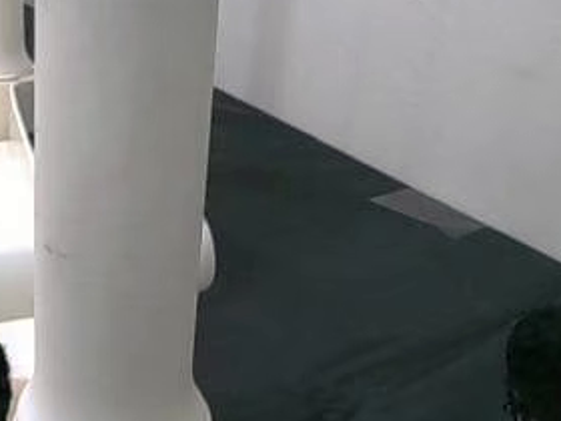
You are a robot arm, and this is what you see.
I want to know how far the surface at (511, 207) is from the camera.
0.468 m
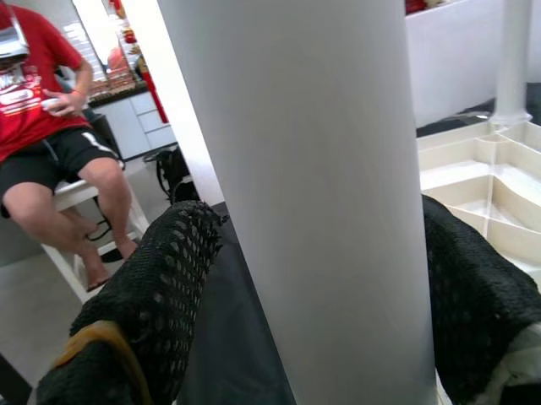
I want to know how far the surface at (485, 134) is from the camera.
0.482 m
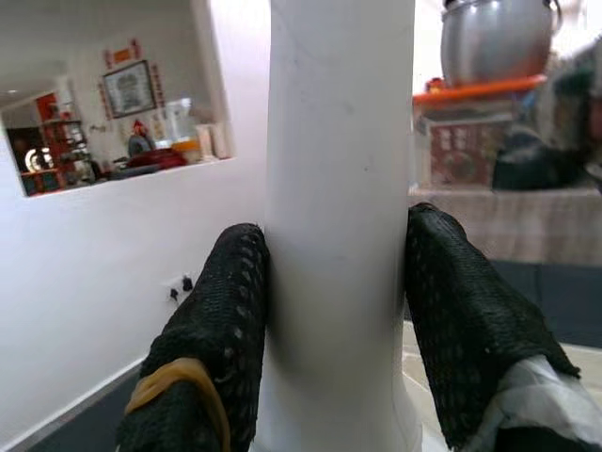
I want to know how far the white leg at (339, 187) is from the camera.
0.077 m
